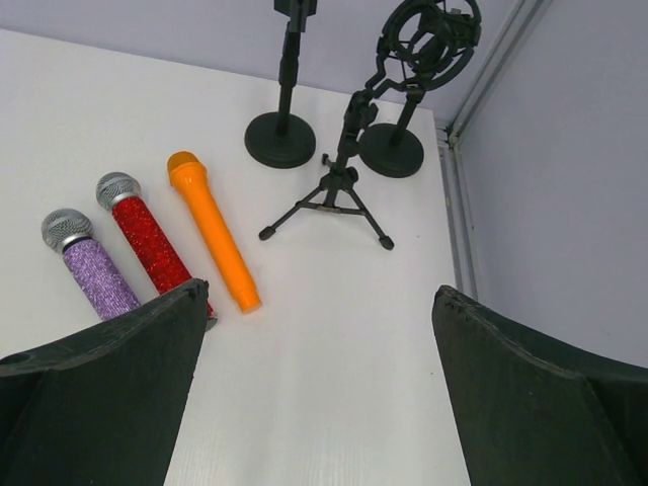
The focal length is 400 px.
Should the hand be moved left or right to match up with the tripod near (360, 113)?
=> Right.
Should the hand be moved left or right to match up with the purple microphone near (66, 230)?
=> Left.
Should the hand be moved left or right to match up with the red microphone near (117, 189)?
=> Left.
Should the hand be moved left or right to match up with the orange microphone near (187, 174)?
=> Left.
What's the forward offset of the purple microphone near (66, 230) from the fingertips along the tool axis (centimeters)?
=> Roughly 20.2 centimeters.
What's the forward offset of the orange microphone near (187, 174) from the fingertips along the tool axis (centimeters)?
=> Roughly 30.2 centimeters.
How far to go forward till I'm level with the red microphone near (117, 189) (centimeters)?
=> Roughly 26.3 centimeters.
